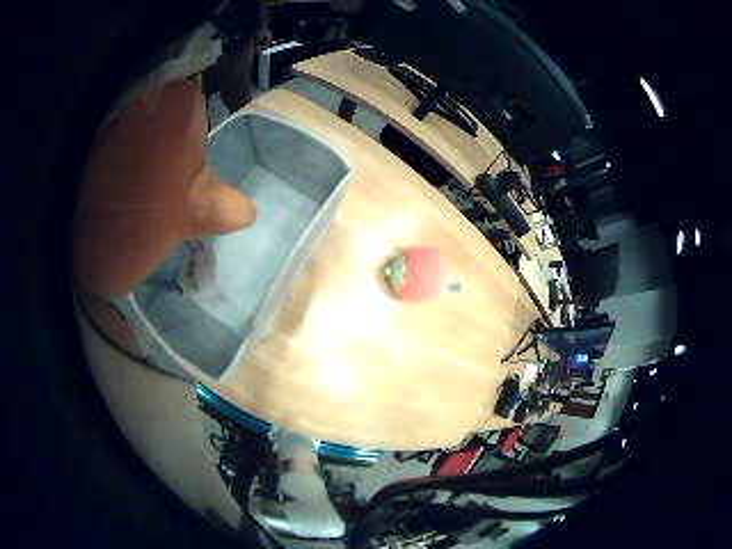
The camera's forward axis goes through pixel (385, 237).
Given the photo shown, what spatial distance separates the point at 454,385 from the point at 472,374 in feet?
0.28

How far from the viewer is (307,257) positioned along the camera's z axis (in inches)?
12.45

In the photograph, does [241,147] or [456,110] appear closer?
[241,147]

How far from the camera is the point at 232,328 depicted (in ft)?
0.76

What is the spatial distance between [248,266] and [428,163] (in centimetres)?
86.0

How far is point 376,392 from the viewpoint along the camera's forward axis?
1.064 feet

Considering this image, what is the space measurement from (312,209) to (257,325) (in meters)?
0.24

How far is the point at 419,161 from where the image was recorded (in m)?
0.81

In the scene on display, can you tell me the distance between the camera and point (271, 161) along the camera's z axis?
0.913 feet

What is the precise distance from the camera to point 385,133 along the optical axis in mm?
827

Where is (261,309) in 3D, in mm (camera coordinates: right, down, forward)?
(-132, 64, 159)

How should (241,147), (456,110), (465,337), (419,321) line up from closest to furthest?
(241,147), (419,321), (465,337), (456,110)

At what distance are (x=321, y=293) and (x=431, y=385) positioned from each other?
379 mm

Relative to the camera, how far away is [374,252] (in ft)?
1.29

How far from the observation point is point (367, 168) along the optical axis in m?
0.43

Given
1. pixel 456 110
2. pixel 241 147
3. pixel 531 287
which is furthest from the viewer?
pixel 531 287

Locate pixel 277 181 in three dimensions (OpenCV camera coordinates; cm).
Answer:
(-22.3, -14.9, 31.7)

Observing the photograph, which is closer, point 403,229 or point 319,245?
point 319,245

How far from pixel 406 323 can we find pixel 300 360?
0.804 feet

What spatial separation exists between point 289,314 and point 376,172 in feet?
1.31

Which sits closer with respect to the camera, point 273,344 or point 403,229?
point 273,344

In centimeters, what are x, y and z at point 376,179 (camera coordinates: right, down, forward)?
(-1.5, -19.1, 43.5)

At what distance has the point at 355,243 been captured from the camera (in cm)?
37.9
